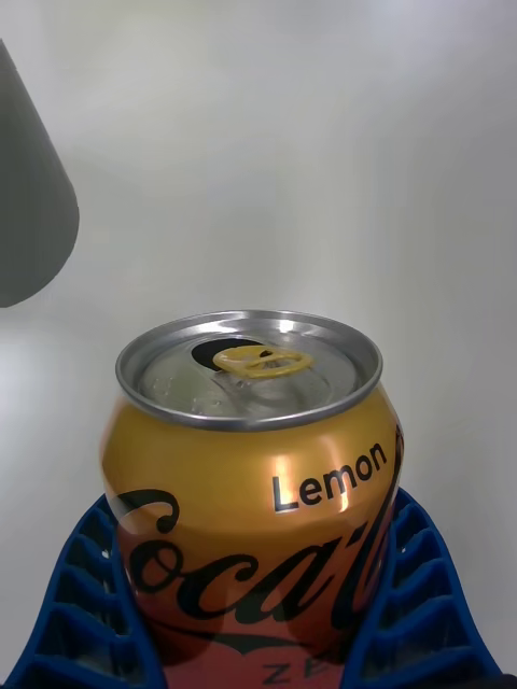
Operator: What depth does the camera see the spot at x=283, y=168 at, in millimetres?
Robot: 381 millimetres
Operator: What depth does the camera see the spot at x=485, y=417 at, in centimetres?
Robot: 35.3 centimetres
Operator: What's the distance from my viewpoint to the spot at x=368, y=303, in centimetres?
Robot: 36.4 centimetres
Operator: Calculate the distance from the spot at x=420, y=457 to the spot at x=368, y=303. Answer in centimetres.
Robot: 13.4 centimetres
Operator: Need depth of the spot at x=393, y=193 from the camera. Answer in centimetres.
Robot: 38.5 centimetres
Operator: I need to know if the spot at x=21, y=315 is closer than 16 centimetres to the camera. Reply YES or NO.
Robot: NO
